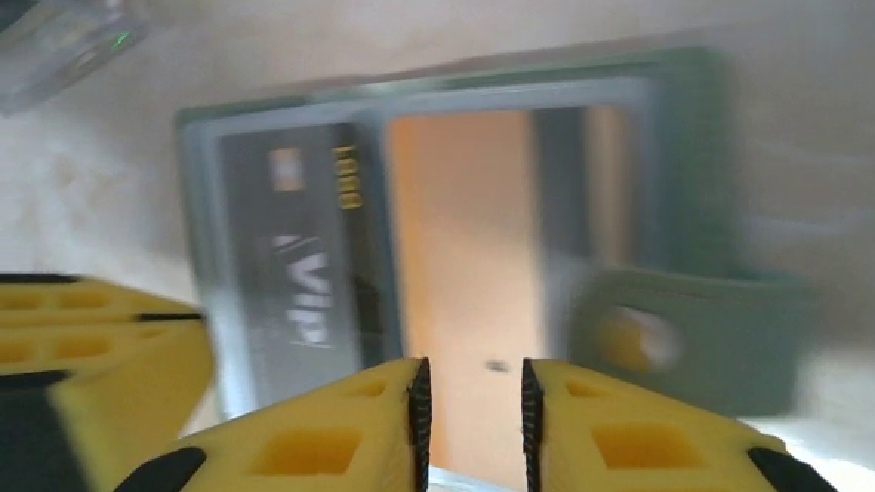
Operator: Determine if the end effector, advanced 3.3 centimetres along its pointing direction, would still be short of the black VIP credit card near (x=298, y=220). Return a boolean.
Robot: True
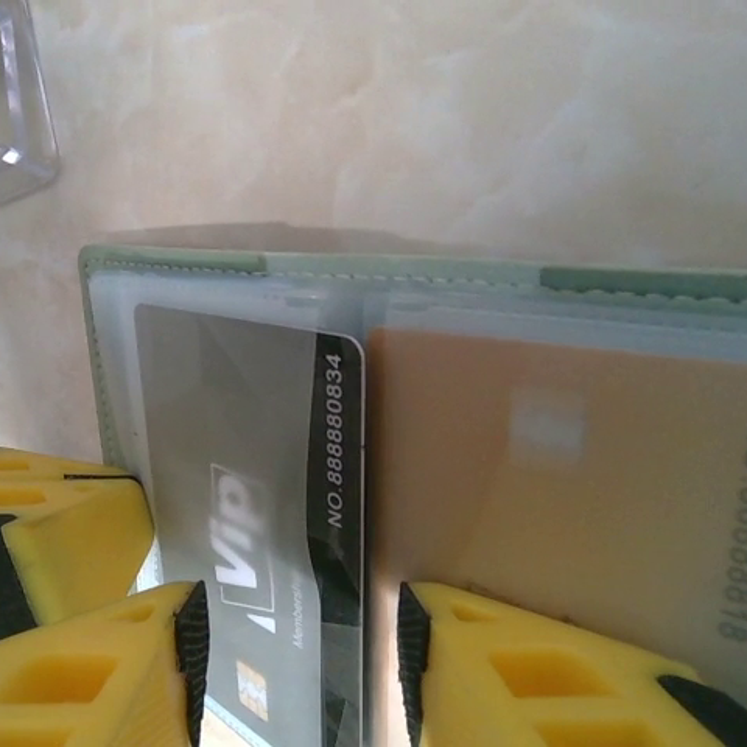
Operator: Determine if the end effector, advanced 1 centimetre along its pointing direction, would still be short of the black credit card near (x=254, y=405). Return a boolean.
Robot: True
